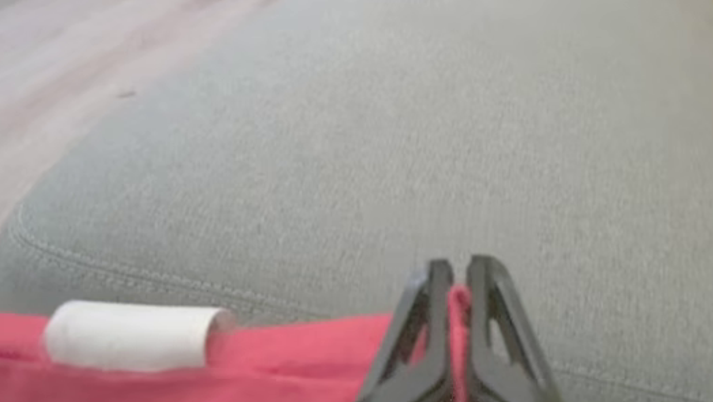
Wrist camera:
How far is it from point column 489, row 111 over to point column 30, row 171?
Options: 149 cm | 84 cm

84 cm

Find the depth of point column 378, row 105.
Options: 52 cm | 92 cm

52 cm

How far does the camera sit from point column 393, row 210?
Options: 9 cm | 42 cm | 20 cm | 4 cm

42 cm

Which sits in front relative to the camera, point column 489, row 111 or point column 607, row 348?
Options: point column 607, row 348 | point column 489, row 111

point column 607, row 348

